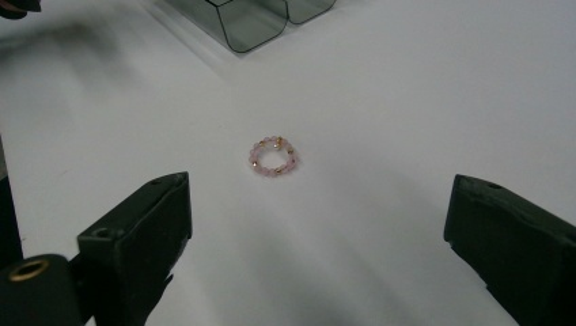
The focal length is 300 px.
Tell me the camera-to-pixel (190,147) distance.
~0.195 meters.

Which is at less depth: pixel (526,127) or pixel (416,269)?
Pixel (416,269).

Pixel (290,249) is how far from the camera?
~0.144 meters.

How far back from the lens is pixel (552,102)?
~0.173 meters.

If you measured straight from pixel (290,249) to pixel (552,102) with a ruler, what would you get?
~0.176 meters.

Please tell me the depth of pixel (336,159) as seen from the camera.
~0.172 meters.

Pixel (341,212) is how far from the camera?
~0.151 meters.

